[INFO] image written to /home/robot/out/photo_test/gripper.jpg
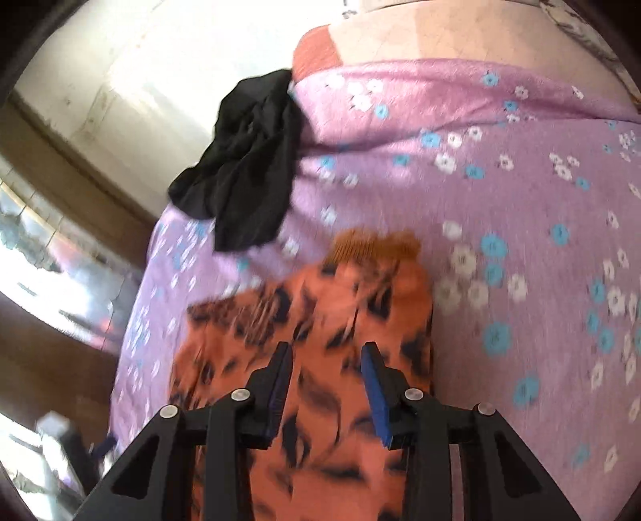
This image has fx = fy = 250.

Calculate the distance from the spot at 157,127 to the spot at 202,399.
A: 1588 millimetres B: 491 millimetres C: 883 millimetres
C
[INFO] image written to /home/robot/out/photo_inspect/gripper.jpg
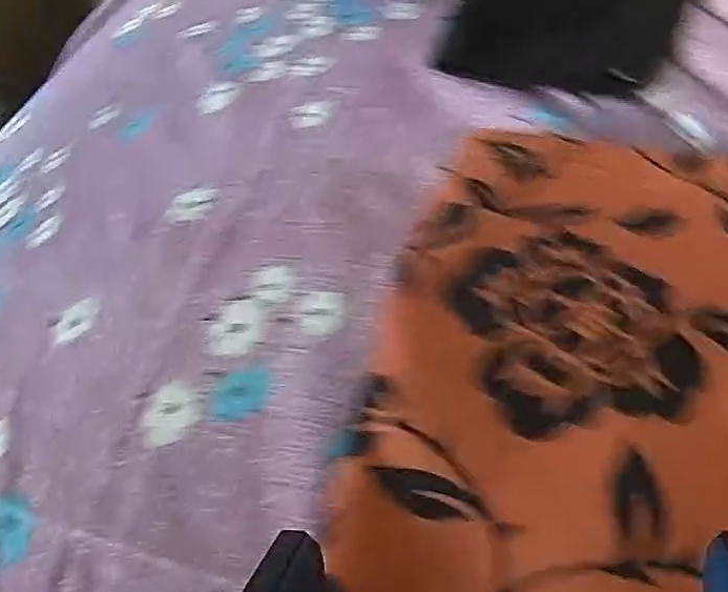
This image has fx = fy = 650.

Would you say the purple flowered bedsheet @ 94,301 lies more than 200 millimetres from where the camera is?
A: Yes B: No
A
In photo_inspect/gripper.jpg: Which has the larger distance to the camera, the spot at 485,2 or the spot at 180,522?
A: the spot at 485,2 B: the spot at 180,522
A
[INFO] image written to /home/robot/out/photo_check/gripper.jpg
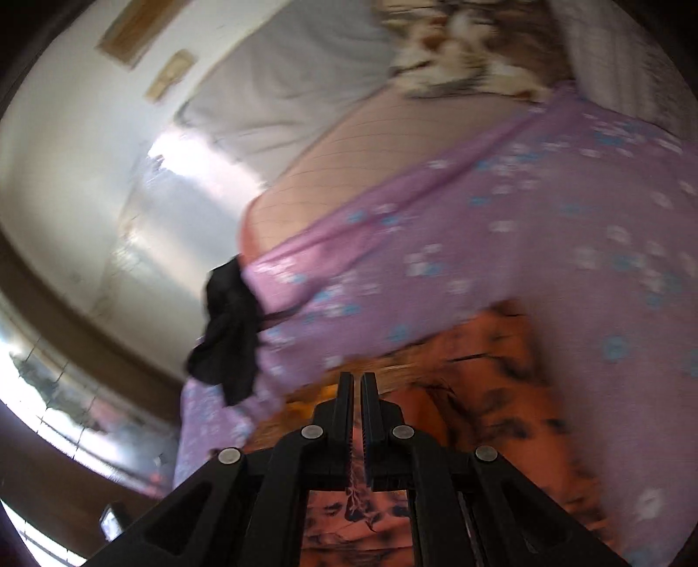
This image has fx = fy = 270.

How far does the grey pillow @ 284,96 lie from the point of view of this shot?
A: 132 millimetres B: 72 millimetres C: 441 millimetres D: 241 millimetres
C
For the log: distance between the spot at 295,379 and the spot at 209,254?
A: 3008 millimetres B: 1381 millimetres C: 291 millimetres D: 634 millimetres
D
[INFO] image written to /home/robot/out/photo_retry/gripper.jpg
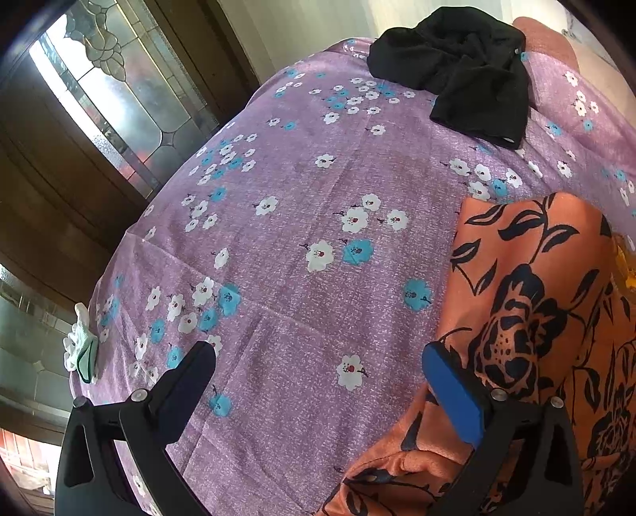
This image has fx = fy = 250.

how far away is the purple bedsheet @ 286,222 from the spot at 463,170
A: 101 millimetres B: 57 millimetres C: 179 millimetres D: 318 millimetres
C
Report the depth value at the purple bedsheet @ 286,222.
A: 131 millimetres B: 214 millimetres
B
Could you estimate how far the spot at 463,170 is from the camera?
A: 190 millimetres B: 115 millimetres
A
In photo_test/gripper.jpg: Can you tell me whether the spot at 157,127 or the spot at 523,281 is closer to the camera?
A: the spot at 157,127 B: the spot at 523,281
B
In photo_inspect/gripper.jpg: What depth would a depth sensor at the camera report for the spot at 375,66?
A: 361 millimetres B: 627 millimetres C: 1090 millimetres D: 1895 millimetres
A
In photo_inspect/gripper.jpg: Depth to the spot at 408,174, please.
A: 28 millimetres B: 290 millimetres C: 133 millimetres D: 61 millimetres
B
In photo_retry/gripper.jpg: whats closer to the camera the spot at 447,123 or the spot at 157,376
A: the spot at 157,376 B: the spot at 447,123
A
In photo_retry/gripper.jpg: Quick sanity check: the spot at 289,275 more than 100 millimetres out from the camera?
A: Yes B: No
A
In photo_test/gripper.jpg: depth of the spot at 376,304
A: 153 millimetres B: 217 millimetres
A
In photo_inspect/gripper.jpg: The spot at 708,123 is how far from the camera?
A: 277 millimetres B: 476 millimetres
A
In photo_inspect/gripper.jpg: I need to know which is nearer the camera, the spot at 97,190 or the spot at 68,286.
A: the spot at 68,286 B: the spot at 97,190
A
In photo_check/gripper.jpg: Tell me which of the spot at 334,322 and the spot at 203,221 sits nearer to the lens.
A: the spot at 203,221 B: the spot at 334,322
B
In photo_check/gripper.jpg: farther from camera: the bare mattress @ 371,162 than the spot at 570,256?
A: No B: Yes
B
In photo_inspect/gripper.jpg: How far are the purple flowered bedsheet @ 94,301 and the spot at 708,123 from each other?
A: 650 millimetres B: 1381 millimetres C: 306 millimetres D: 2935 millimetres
C
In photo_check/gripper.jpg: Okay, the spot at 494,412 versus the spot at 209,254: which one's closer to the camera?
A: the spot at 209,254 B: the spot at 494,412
B
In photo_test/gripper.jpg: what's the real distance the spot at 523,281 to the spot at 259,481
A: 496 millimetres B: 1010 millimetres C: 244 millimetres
C
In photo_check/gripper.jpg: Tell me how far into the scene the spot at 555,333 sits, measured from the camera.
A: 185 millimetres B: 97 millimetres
A
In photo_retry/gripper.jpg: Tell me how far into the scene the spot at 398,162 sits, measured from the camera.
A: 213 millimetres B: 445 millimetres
A
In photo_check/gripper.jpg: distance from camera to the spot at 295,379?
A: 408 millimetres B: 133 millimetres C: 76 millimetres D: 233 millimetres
A
